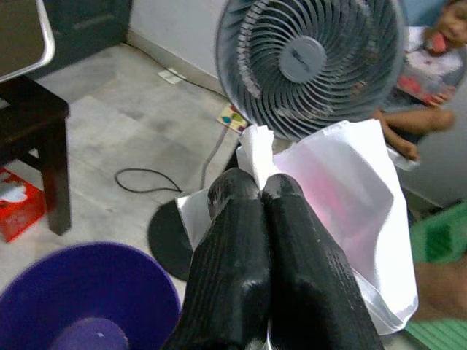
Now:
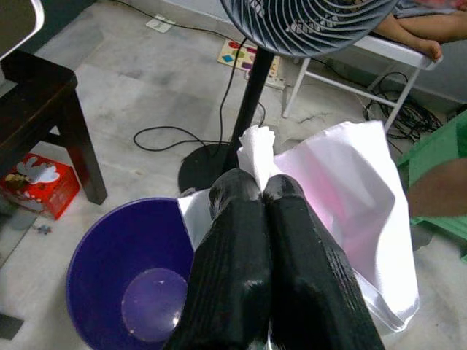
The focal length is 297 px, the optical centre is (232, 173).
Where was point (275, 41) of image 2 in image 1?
[261, 118]
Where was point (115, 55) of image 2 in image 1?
[121, 94]
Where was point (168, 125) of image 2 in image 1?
[153, 169]
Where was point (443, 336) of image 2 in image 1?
out of view
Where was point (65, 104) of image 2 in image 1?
[50, 131]
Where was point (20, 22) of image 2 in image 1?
[29, 53]
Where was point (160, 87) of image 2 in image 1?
[155, 132]
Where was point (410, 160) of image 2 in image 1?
hidden
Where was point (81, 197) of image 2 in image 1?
[42, 223]
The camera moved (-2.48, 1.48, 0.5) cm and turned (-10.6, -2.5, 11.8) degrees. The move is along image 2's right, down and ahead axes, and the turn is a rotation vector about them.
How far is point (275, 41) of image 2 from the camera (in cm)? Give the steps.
Match in image 1: (261, 118)
Lens distortion: small
Without the rotation = (261, 118) rotated by (10.6, 2.5, -11.8) degrees = (258, 52)
Parallax in x = 258 - 275 = -17 px
Pixels from centre = 258 - 232 = 26 px
Depth = (focal length × move right - pixels from centre × move ahead) / parallax = (297 × (-2.48) - 26 × 0.5) / (-17) = (-736.56 - 13) / (-17) = -749.56 / (-17) = 44.1 cm
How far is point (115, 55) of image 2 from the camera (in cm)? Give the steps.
Match in image 1: (121, 94)
Lens distortion: small
Without the rotation = (121, 94) rotated by (10.6, 2.5, -11.8) degrees = (109, 59)
Parallax in x = 109 - 115 = -6 px, too small to triangulate
Depth ≈ 116.4 cm
